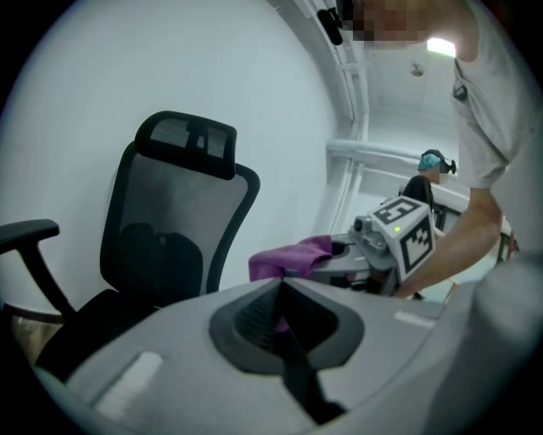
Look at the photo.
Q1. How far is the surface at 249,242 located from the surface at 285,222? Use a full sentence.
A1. The segment joining the surface at 249,242 and the surface at 285,222 has a length of 0.63 m.

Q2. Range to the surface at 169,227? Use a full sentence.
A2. The camera sees the surface at 169,227 at a depth of 0.28 m.

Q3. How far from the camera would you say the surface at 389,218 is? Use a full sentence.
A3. The surface at 389,218 lies at roughly 0.12 m from the camera.

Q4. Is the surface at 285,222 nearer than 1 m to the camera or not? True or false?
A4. False.

